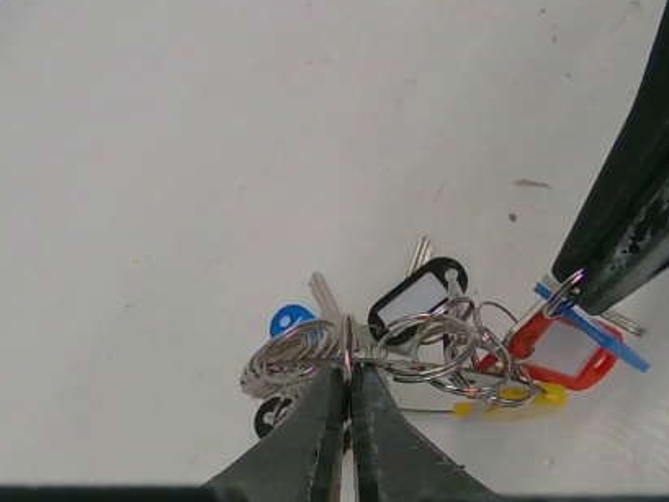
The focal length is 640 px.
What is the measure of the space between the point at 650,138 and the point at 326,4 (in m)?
0.29

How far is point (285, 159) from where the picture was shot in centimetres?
33.8

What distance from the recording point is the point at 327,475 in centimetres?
8.5

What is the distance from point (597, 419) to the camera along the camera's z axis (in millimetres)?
229

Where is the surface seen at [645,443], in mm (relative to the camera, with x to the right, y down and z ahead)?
(111, 69, 220)

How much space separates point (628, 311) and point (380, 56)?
0.18 metres

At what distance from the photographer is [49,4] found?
1.598ft

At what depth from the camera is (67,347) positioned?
365 millimetres

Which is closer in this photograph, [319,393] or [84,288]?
[319,393]

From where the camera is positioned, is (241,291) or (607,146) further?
(241,291)

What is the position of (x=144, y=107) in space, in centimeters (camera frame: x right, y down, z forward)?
(-11.6, -8.7, 40.2)

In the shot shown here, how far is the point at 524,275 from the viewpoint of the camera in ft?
0.85

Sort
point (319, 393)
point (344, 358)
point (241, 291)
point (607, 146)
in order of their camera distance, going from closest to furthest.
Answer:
point (319, 393), point (344, 358), point (607, 146), point (241, 291)

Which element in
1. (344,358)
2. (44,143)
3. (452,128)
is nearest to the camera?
(344,358)

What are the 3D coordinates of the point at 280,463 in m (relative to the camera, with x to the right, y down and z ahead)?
(-0.007, 0.029, 0.086)

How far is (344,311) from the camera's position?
0.961ft

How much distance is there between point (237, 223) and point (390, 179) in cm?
8.5

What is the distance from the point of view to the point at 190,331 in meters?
0.33

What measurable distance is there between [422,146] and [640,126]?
0.669 ft

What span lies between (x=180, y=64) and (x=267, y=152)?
101mm

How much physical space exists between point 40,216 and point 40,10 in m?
0.18

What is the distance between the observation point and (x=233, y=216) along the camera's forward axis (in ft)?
1.12

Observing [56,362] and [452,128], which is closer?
[452,128]
